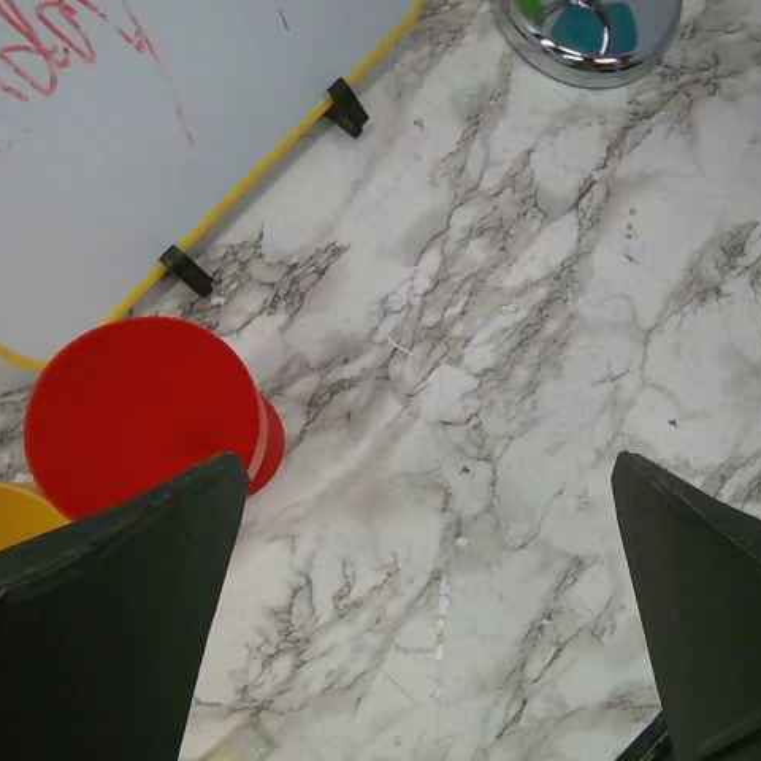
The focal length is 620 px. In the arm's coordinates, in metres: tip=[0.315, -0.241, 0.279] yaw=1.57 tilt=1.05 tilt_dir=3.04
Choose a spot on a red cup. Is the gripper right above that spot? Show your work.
Red cup: pixel (143, 397)
Where the gripper would land: (379, 484)
Error right in the picture ~ -0.109 m
Error up in the picture ~ 0.036 m
Picture right, in the arm's axes = (cos(yaw), sin(yaw)) = (cos(1.57), sin(1.57)) = (0.001, 1.000)
Picture up, in the arm's axes = (-sin(yaw), cos(yaw)) = (-1.000, 0.001)
Move = error right * picture right + error up * picture up = -0.109 * (0.001, 1.000) + 0.036 * (-1.000, 0.001) = (-0.036, -0.109) m
New position = tip + move = (0.315, -0.241) + (-0.036, -0.109) = (0.279, -0.350) m
Distance to move = sqrt((-0.036)**2 + (-0.109)**2) = 0.115 m
Lined up (within 0.02 m)? 0.115 >= 0.02, so no
